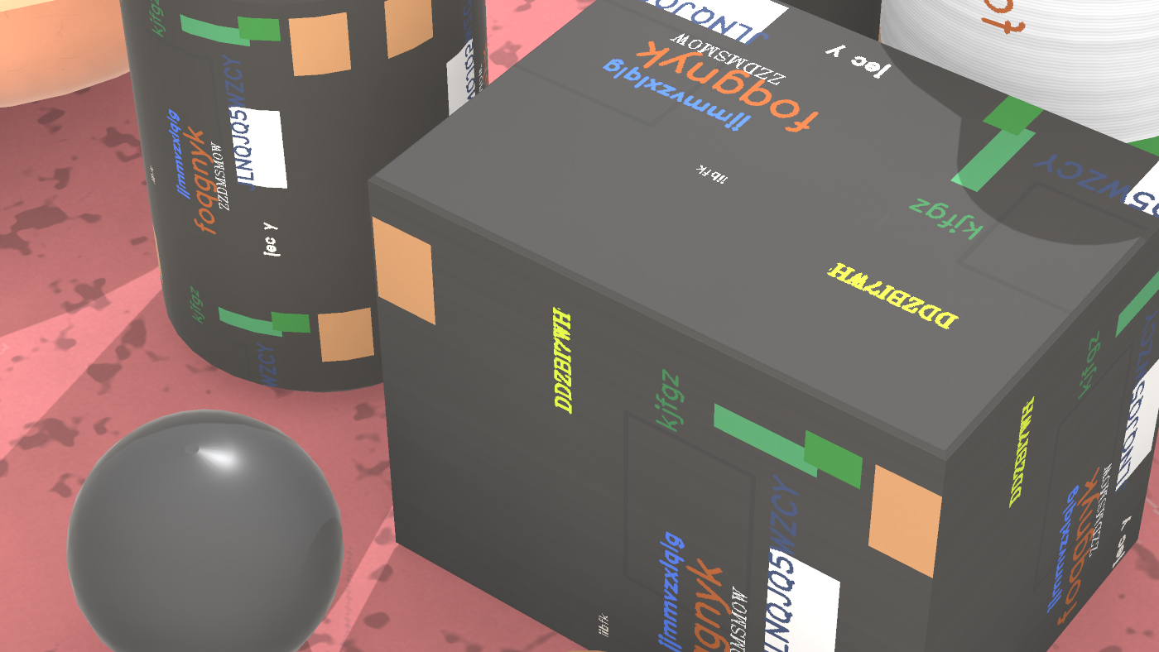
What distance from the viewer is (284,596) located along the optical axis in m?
0.408

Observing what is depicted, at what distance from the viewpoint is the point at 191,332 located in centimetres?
47.6

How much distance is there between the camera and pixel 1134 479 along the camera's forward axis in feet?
1.424

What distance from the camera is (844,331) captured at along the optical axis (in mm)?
373

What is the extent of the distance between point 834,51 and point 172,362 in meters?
0.139

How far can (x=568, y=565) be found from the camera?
0.424 meters

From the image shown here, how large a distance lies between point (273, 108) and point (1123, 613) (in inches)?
6.27

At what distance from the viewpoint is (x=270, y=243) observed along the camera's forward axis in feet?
1.475

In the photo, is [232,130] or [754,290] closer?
[754,290]

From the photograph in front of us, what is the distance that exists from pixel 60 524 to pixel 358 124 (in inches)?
3.41

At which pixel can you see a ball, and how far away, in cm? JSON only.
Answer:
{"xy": [204, 539], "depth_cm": 40.2}

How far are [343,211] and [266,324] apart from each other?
0.029 m

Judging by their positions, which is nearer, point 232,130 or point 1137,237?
point 1137,237

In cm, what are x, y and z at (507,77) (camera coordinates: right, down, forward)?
(-1.1, -3.8, 41.7)

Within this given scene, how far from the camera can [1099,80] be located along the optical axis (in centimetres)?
42.3

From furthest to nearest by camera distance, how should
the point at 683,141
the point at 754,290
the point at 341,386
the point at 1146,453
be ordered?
the point at 341,386
the point at 1146,453
the point at 683,141
the point at 754,290

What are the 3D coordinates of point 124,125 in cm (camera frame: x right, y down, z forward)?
(-9.0, -4.0, 53.8)

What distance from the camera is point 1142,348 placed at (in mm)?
408
